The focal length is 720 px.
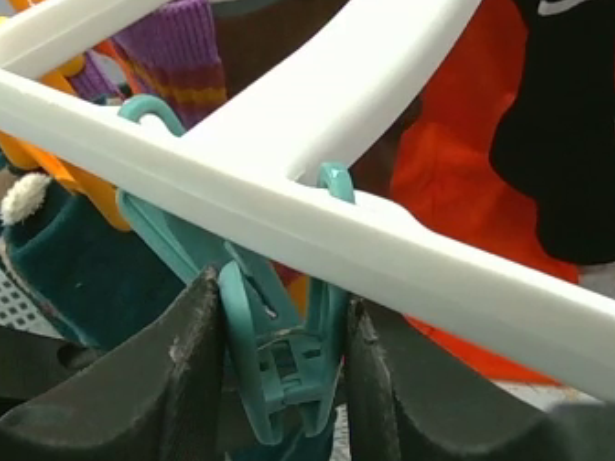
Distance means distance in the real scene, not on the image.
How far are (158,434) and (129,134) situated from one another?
0.075 metres

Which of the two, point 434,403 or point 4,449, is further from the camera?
point 434,403

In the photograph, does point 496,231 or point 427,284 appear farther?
point 496,231

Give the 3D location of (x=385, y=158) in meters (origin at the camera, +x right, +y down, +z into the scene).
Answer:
(0.061, -0.057, 0.563)

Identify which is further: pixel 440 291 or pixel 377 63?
pixel 377 63

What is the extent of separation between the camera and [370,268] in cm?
11.9

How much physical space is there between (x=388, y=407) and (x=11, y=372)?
138mm

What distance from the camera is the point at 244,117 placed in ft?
0.450

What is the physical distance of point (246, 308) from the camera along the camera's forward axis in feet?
0.438

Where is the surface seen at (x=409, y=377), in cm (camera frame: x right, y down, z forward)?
(1.3, 1.8, 9.1)

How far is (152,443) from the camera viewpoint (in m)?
0.069

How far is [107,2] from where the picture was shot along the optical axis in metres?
0.192

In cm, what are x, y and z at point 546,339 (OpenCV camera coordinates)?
(3.6, 1.6, 10.9)

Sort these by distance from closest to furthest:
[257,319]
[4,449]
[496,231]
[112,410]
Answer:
[4,449] → [112,410] → [257,319] → [496,231]

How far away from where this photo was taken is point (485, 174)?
604mm

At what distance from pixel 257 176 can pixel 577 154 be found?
41.2 cm

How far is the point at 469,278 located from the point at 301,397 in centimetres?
4.8

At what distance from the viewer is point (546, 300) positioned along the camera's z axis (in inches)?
4.22

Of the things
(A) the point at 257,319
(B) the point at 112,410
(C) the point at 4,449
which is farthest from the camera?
(A) the point at 257,319

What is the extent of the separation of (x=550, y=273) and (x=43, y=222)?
18.82 inches

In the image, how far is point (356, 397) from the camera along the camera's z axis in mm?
110

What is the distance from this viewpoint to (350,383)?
4.74 inches
